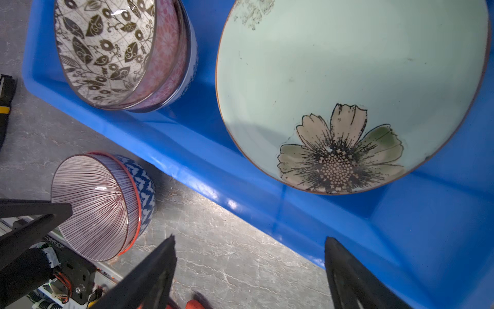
Prompt: Give the two-axis move, ignoring depth, that centers the gripper on the flowered mint plate at (x=349, y=82).
Response: right 8.8 cm / up 6.8 cm

Prompt: Give the two-axis move, ignoring depth, that centers the gripper on the leaf-patterned bowl at (x=117, y=42).
Response: left 13.7 cm / up 9.9 cm

Prompt: Tell me the distance from the viewpoint to the flowered mint plate at (x=349, y=82).
Response: 15.0 cm

